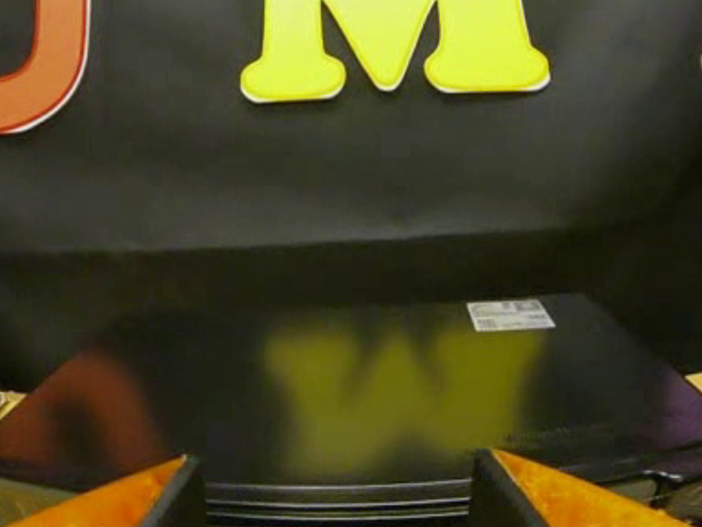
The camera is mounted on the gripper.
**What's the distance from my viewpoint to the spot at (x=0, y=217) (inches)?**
about 21.1 in

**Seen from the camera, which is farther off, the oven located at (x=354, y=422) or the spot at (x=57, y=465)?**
the oven located at (x=354, y=422)

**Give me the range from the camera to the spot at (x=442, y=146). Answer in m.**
about 0.558 m

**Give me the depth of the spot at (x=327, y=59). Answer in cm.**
about 53.9 cm

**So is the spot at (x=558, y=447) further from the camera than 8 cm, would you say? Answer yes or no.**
yes

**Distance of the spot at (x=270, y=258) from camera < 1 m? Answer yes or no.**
yes

